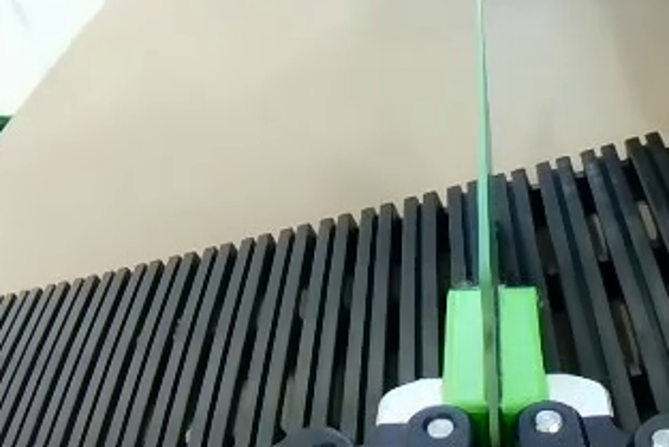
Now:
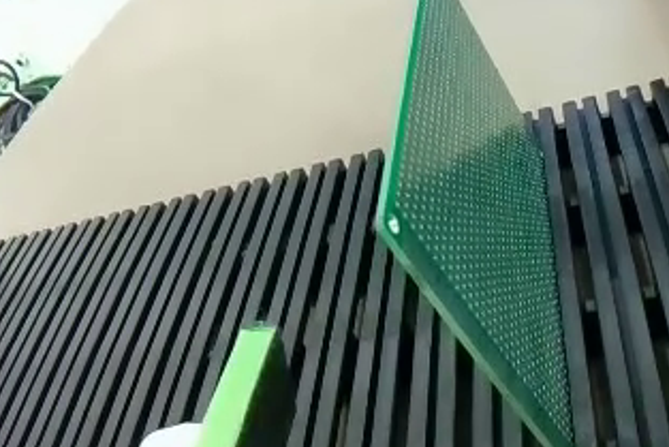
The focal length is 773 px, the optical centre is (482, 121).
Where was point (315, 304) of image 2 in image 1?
[245, 390]
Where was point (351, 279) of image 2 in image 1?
[279, 366]
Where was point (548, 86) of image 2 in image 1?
[480, 152]
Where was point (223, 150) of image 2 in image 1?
[159, 216]
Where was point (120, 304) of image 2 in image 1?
[58, 385]
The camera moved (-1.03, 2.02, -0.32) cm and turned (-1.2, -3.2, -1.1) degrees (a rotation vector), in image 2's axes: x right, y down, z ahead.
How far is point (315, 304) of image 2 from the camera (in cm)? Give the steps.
Same point in image 1: (245, 390)
Lens distortion: too large to triangulate
Estimated depth: about 22.6 cm
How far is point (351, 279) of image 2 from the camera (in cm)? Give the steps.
Same point in image 1: (279, 366)
Lens distortion: too large to triangulate
Estimated depth: about 22.5 cm
